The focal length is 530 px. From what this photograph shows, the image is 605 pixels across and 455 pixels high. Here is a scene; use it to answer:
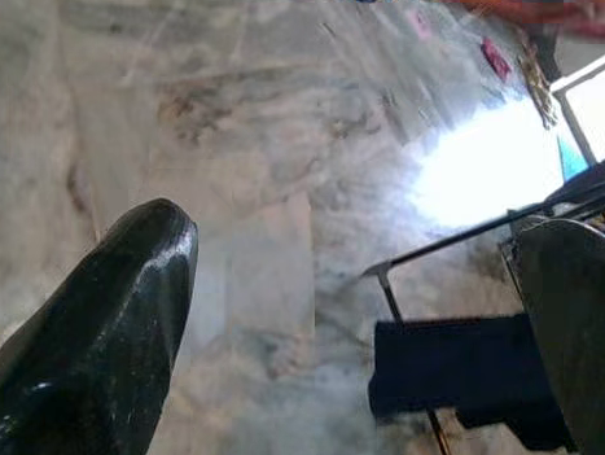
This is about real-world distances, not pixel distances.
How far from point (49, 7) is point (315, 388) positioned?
84.2cm

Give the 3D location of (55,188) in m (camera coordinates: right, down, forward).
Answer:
(-0.384, -0.060, 0.821)

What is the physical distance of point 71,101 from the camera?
0.892 metres

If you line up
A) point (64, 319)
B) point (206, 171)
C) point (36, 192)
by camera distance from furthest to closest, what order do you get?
point (206, 171) > point (36, 192) > point (64, 319)

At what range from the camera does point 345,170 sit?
1327 millimetres

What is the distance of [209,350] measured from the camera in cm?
88.8

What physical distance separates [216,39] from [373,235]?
59.0cm

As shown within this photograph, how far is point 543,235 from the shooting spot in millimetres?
95

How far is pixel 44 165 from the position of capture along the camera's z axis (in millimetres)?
825

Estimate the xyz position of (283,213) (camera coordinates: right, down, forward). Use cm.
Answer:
(-4.1, -3.0, 112.2)

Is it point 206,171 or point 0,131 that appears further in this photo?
point 206,171

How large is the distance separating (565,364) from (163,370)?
0.063 m

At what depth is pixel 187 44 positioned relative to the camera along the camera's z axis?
1.116 m

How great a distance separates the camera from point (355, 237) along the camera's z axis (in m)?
1.252

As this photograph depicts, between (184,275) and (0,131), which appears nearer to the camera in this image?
(184,275)

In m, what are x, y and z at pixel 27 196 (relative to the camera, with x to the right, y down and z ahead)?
(-0.410, -0.046, 0.791)

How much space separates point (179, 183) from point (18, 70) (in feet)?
1.023

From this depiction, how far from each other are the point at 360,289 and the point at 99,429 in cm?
115.1

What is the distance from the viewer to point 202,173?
1.017 meters

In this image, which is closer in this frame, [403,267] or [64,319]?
[64,319]

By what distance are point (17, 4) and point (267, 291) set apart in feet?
2.165

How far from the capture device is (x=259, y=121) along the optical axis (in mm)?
1179

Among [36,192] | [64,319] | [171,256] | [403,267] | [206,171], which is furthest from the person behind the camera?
[403,267]
